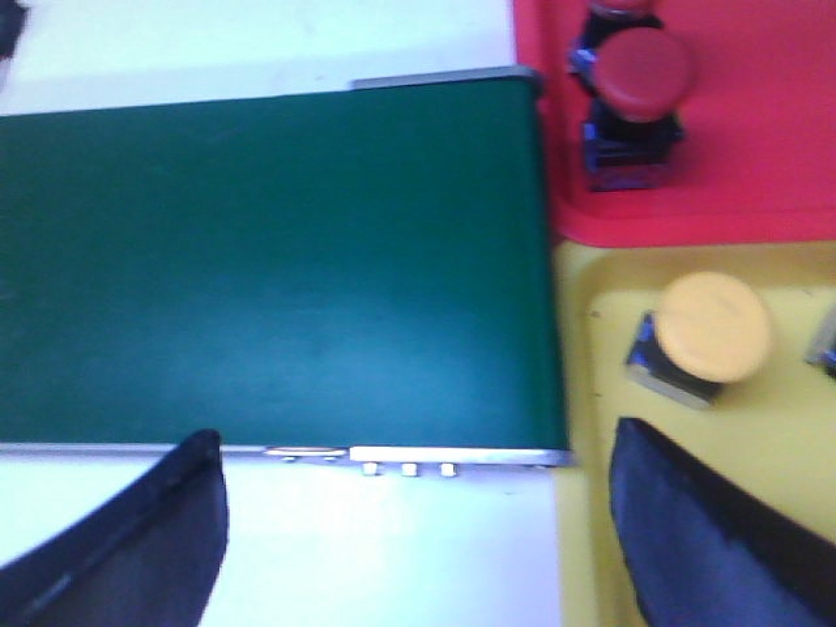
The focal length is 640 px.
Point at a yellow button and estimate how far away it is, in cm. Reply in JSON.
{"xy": [712, 320], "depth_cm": 21.9}
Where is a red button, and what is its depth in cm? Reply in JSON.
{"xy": [643, 71], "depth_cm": 25.0}
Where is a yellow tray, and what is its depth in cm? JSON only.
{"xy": [767, 434], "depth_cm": 27.6}
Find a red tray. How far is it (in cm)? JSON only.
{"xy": [753, 166], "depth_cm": 31.0}
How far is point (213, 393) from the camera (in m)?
0.244
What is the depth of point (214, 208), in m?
0.267
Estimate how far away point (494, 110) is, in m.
0.262
